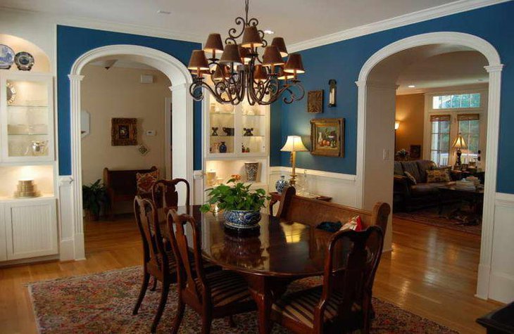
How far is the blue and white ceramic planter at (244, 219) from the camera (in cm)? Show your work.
Endpoints: (223, 218), (260, 219)
Physical span ≈ 26.6 cm
Apparent span = √((260 − 223)² + (219 − 218)²) = 37 px
Focal length ≈ 430 px
Depth = focal length × physical span / apparent span = 430 × 26.6 / 37 = 309.1 cm
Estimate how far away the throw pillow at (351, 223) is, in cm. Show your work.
Endpoints: (340, 228), (363, 228)
Physical span ≈ 16.3 cm
Apparent span = 363 − 340 = 23 px
Depth = focal length × physical span / apparent span = 430 × 16.3 / 23 = 304.7 cm
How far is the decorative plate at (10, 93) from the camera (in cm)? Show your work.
Endpoints: (9, 82), (9, 103)
Physical span ≈ 23.1 cm
Apparent span = 103 − 82 = 21 px
Depth = focal length × physical span / apparent span = 430 × 23.1 / 21 = 473.0 cm
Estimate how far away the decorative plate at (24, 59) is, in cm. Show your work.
Endpoints: (14, 61), (34, 61)
Physical span ≈ 21.9 cm
Apparent span = 34 − 14 = 20 px
Depth = focal length × physical span / apparent span = 430 × 21.9 / 20 = 470.9 cm
